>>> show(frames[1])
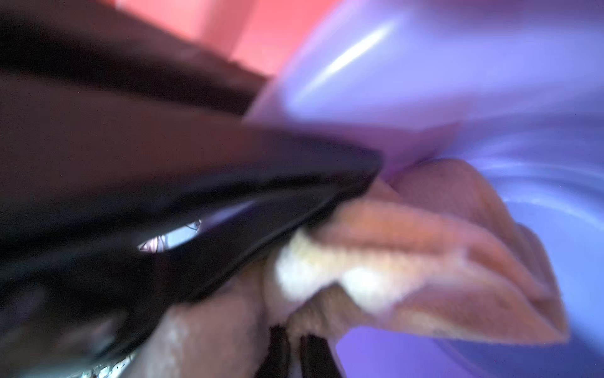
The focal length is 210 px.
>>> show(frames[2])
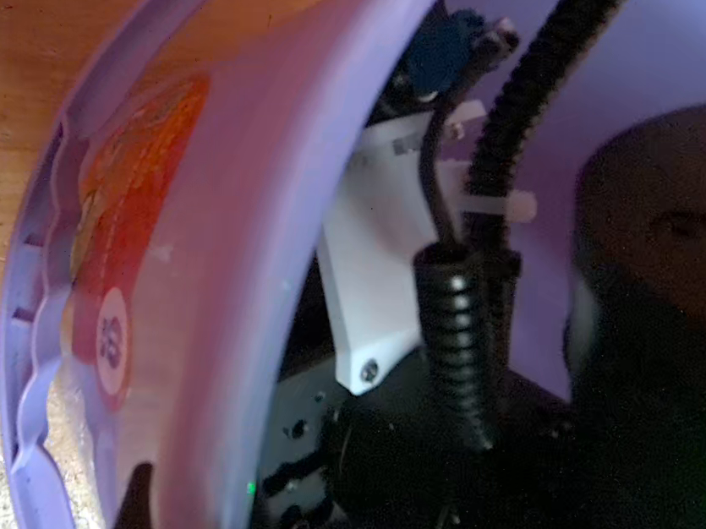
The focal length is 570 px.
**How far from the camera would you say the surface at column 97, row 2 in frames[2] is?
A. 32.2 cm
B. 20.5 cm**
B. 20.5 cm

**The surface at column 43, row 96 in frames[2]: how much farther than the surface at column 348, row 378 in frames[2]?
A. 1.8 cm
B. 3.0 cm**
B. 3.0 cm

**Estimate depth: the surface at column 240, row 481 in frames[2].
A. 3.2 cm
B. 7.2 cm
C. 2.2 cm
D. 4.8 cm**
B. 7.2 cm

